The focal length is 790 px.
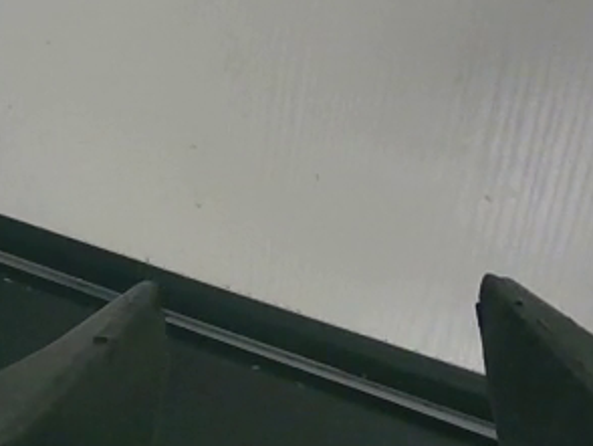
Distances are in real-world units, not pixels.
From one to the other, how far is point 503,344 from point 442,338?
0.237 m

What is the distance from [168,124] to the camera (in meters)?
0.371

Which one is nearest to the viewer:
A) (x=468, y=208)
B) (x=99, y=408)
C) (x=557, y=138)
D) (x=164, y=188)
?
(x=99, y=408)

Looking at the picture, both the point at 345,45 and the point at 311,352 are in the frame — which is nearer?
the point at 345,45

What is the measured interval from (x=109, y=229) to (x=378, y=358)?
0.151m

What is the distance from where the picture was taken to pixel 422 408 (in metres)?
0.380

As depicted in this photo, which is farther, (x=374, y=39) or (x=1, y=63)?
(x=1, y=63)

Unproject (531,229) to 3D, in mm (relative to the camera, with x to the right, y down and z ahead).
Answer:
(99, 2, 327)

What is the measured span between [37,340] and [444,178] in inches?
10.06

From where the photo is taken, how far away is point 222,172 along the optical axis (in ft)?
1.214

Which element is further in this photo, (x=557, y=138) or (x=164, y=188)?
(x=164, y=188)

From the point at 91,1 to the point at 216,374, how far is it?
0.640ft

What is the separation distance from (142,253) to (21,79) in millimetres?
104

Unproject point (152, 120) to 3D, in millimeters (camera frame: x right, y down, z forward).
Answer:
(-67, -49, 373)

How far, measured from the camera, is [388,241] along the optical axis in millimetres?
354

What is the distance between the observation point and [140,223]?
39.9 cm

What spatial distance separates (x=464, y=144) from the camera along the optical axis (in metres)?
0.323

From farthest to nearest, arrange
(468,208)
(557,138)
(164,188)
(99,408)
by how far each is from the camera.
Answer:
(164,188) → (468,208) → (557,138) → (99,408)

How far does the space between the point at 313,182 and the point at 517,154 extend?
9.1 cm

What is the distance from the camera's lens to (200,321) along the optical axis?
0.411 metres

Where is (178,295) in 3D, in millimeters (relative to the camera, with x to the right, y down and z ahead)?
(-60, 36, 409)

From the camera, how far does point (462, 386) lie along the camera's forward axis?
369 mm

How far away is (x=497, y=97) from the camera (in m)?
0.311
